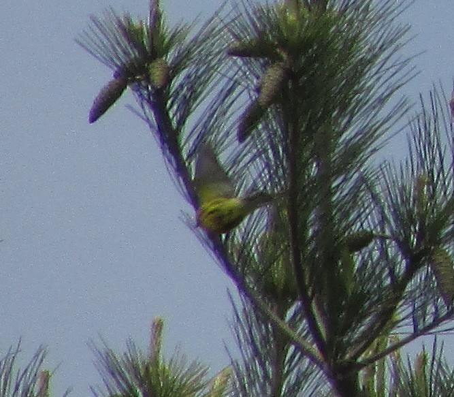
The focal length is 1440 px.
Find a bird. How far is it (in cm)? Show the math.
Position in the image: (220, 195)
Endpoints: (199, 150), (237, 225)
Size in pixels = sqrt((237 - 199)^2 + (225 - 150)^2) = 84 px
Actual size: about 11.1 cm
Distance = focal length * actual size / size in pixels = 1440 * 11.1 / 84 = 190.3 cm
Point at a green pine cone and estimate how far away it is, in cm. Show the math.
Position in the image: (107, 98)
Endpoints: (88, 122), (124, 77)
Size in pixels = sqrt((124 - 88)^2 + (122 - 77)^2) = 58 px
Actual size: about 7.7 cm
Distance = focal length * actual size / size in pixels = 1440 * 7.7 / 58 = 191.2 cm
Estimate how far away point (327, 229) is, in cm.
195.5
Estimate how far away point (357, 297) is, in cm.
197.1
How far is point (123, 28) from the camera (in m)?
2.015
